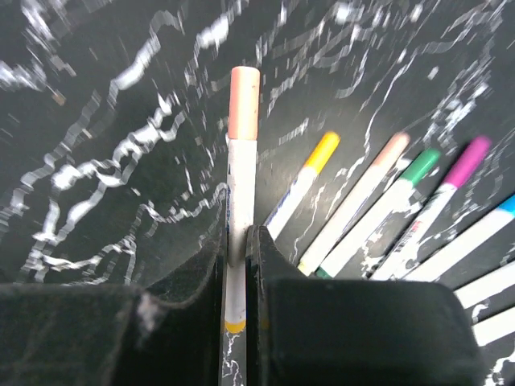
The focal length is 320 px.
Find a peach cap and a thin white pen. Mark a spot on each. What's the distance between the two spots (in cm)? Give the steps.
Peach cap: pixel (243, 90), depth ~ 13.2 cm
Thin white pen: pixel (239, 184), depth ~ 13.7 cm
Offset in the image plane ~ 3.9 cm
Depth offset = 13.7 - 13.2 = 0.5 cm
Total distance = sqrt(offset in the image plane**2 + depth offset**2) = sqrt(3.9**2 + 0.5**2) = 3.9 cm
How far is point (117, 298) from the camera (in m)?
0.03
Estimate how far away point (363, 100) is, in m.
0.24
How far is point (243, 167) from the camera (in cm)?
13.7
